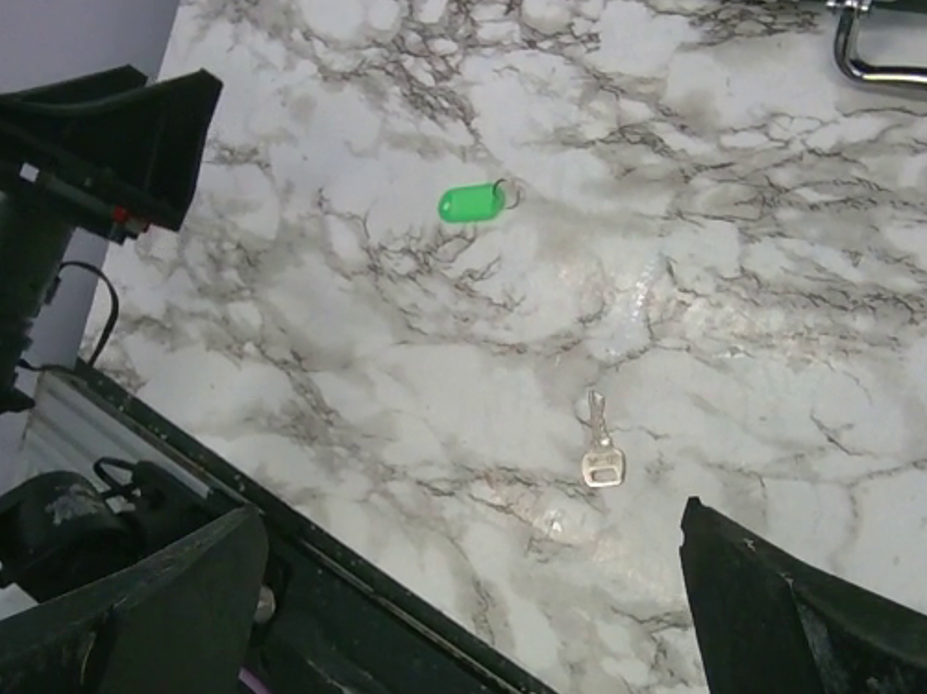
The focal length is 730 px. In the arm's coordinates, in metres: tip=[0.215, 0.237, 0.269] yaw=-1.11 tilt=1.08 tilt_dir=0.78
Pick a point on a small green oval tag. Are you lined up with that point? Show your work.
Small green oval tag: pixel (469, 204)
Spot straight below the gripper: (748, 518)
Error right in the picture ≈ -0.159 m
Error up in the picture ≈ 0.199 m
Picture right, in the arm's axes = (cos(yaw), sin(yaw)) = (cos(-1.11), sin(-1.11)) = (0.445, -0.896)
Picture up, in the arm's axes = (-sin(yaw), cos(yaw)) = (0.896, 0.445)
Move = error right × picture right + error up × picture up = -0.159 × (0.445, -0.896) + 0.199 × (0.896, 0.445) = (0.108, 0.231) m
New position = tip + move = (0.215, 0.237) + (0.108, 0.231) = (0.323, 0.468) m
Distance to move = √(0.108² + 0.231²) = 0.255 m
Lined up (within 0.02 m)? 0.255 ≥ 0.02, so no
